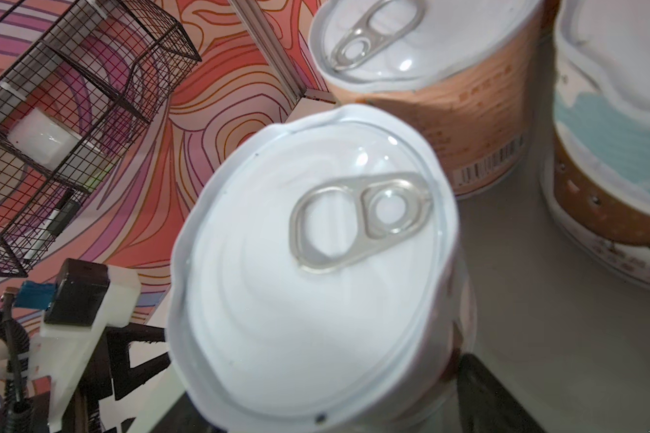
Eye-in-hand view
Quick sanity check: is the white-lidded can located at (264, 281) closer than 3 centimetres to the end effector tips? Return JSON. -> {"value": false}
